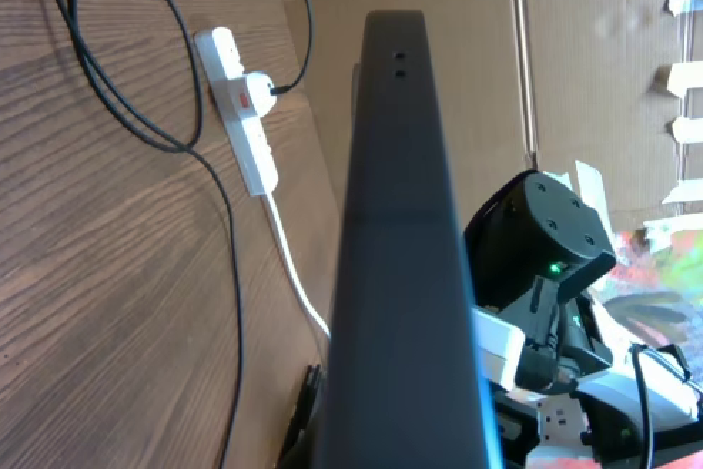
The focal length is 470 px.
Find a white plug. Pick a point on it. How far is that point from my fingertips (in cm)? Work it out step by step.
Where the fingertips would meet: at (394, 377), depth ≈ 9.5 cm
White plug: at (244, 99), depth ≈ 53.6 cm
Ahead = object depth − fingertip depth = 53.6 − 9.5 = 44.1 cm
Right of the fingertips ≈ -17.8 cm
Down from the fingertips ≈ -16.6 cm
Straight-line distance = √(ahead² + right² + down²) = √(44.1² + (-17.8)² + (-16.6)²) = 50.4 cm
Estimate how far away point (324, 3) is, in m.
0.866
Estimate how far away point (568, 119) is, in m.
0.944
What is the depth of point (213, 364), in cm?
45.6
